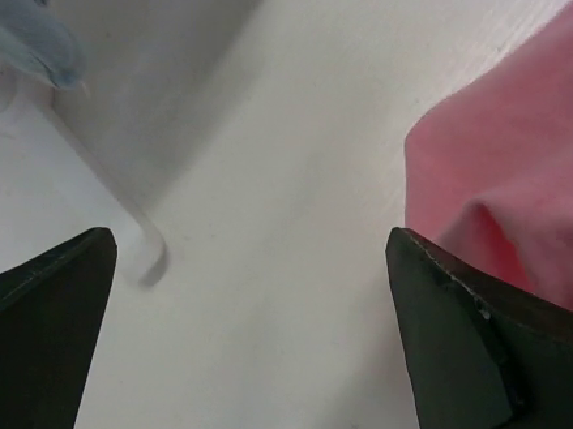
Comparing the spot at (x=387, y=60) with the spot at (x=4, y=5), the nearer to the camera is the spot at (x=4, y=5).
The range from the camera to the spot at (x=92, y=265) is 13 centimeters.
In the real scene, the spot at (x=92, y=381) and the spot at (x=360, y=17) are separated by 30 centimeters, point to point.
The z-distance from the camera to the spot at (x=92, y=381) is 35 centimeters.
Along the camera's viewing axis, the spot at (x=360, y=17) is 32 centimeters out.
